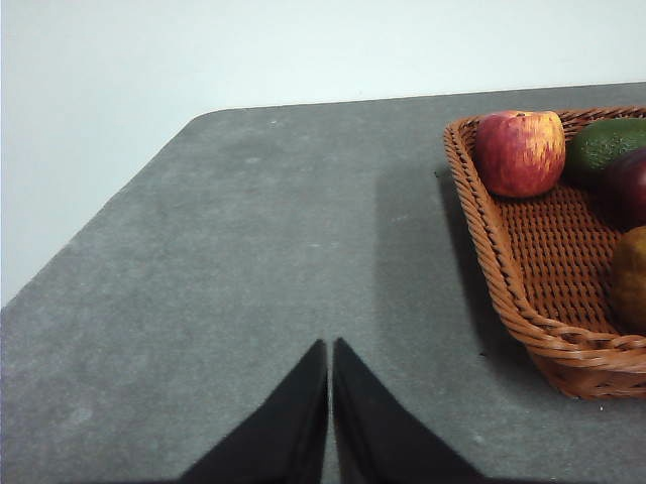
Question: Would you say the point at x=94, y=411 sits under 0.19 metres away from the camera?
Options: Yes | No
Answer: No

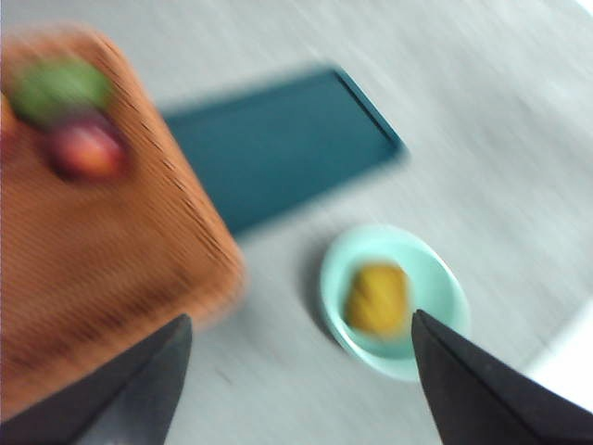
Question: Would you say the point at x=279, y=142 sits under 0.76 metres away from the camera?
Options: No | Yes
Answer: Yes

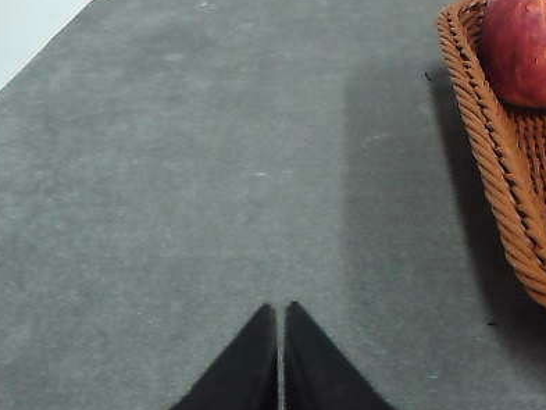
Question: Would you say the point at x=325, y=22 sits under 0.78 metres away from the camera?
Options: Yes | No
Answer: Yes

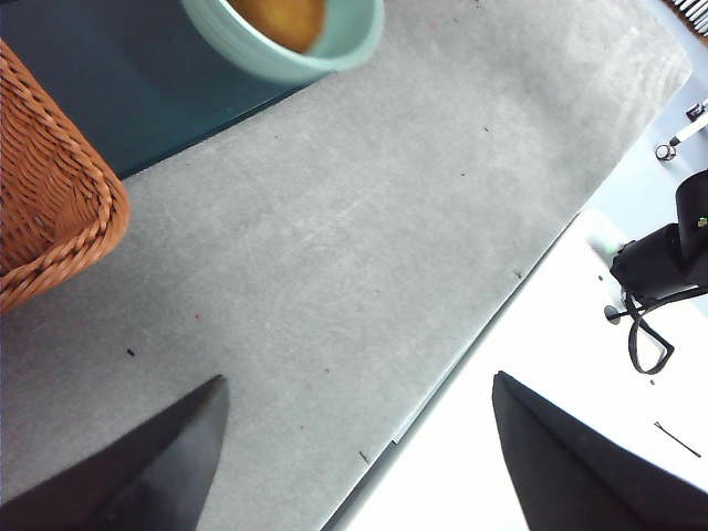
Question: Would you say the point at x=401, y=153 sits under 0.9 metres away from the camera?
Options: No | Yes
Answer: Yes

